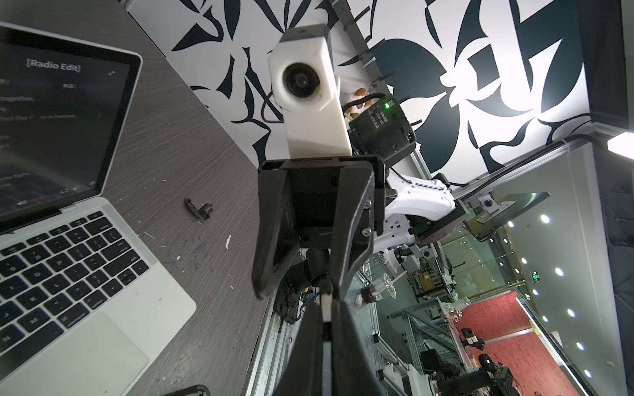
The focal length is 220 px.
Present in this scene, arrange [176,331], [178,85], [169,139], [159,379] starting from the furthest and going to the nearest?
[178,85], [169,139], [176,331], [159,379]

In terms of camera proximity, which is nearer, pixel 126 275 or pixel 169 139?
pixel 126 275

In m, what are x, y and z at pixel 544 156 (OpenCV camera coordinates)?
(0.708, -0.100, 0.707)

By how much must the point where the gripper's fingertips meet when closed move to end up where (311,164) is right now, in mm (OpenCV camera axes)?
(-8, -68, 63)

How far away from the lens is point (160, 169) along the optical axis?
1.416 feet

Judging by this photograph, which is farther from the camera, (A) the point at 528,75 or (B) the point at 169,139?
(A) the point at 528,75

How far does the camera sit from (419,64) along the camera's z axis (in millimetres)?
638

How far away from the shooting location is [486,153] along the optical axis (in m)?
0.741

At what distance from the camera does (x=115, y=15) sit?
515mm

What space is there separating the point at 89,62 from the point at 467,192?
92.7 centimetres

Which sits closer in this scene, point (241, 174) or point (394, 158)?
point (394, 158)

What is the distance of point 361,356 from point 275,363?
0.488 metres

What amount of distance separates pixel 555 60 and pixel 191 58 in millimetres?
1046

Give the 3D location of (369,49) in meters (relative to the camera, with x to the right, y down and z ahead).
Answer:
(0.130, -0.367, 0.618)

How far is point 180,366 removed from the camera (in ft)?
1.035

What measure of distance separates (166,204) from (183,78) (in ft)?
1.552

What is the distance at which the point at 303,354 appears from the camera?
0.066m

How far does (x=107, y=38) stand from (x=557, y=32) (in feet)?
3.578

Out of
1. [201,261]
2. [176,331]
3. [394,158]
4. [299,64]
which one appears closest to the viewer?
[299,64]

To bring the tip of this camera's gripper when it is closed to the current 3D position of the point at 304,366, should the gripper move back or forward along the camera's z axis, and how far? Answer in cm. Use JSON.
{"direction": "back", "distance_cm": 3.3}

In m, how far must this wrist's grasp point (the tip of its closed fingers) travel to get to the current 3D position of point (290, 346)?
0.485

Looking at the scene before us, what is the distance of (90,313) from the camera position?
0.263 m

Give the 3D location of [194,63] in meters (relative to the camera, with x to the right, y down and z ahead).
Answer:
(-0.388, -0.361, 0.670)

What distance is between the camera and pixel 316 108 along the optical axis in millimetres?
126

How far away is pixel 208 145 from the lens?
58.4cm

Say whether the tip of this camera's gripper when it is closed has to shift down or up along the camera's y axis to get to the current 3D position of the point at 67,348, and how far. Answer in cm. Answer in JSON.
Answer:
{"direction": "down", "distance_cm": 10.8}

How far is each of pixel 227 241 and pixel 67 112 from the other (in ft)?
1.074
